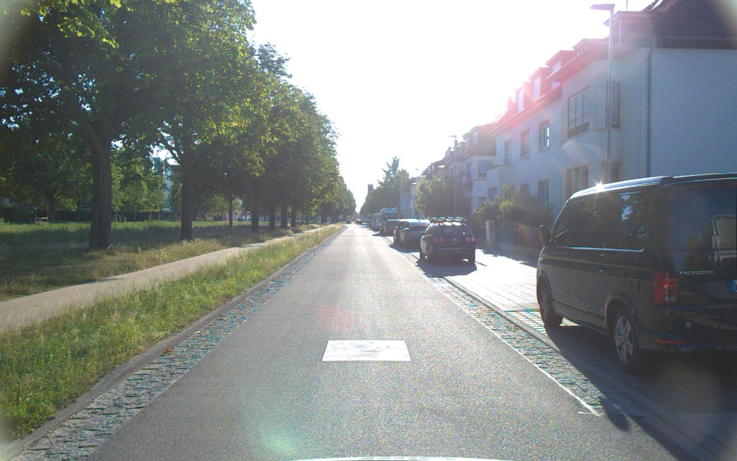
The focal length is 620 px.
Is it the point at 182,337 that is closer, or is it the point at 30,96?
the point at 182,337

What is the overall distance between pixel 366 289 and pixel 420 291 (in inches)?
49.7

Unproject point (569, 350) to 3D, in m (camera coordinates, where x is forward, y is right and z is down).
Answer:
(7.73, 2.44, 1.47)

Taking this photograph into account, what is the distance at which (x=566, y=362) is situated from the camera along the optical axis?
7171 millimetres

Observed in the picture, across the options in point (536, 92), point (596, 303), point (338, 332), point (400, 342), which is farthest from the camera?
point (536, 92)

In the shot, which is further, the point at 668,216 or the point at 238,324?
the point at 238,324

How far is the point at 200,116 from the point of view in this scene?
73.1 feet

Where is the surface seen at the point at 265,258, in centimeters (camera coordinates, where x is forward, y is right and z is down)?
(2112, -371, 102)

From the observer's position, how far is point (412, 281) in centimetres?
1695

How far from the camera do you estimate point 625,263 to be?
6628 mm

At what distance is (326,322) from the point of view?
31.5ft

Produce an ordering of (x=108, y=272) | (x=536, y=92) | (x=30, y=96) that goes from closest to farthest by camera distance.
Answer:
1. (x=108, y=272)
2. (x=30, y=96)
3. (x=536, y=92)

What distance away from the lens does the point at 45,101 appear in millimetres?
17412

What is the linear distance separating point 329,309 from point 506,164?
30.2m

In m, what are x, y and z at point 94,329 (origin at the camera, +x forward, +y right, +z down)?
(7.94, -3.59, 1.25)

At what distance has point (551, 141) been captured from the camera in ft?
106

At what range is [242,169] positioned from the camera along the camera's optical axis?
38.5 meters

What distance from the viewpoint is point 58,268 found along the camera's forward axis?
15.5 m

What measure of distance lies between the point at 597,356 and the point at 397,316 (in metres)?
3.65

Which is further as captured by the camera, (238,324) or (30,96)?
(30,96)

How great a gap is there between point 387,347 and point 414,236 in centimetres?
2666

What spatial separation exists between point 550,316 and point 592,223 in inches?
85.2

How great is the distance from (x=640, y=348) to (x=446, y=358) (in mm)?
2049
